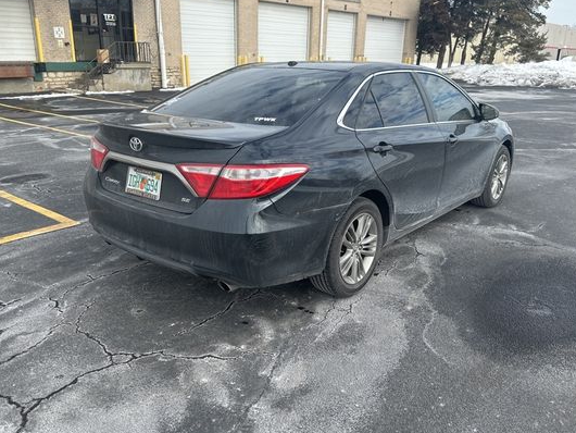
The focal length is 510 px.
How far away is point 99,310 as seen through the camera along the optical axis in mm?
3365

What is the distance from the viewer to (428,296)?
375 cm

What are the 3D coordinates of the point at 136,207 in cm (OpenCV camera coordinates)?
(-96, -6, 319)

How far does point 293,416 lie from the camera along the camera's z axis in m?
2.50

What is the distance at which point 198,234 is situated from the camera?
2.90 meters

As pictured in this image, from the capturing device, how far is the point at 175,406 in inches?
99.2

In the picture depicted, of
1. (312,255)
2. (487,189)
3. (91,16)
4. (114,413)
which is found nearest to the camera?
(114,413)

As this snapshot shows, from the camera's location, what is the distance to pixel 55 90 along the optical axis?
19.5 metres

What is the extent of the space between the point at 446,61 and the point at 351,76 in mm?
55274

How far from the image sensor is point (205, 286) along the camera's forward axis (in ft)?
12.3

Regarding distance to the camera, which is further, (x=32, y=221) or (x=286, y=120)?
(x=32, y=221)

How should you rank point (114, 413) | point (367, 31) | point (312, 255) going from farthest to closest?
1. point (367, 31)
2. point (312, 255)
3. point (114, 413)

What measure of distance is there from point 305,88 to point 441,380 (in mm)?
2099

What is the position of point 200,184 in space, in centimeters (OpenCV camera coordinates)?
(-50, -18, 288)

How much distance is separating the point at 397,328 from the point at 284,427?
3.91 ft

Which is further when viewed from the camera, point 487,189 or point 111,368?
point 487,189

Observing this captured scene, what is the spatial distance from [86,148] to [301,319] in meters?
6.61

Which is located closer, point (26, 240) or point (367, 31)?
point (26, 240)

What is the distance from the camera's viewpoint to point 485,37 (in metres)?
39.5

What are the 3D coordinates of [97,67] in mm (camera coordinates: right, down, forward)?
(-7604, -5912, 19970)

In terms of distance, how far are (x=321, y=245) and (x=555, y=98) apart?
2196cm

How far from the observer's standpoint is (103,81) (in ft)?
65.1

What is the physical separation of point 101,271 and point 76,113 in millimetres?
10650
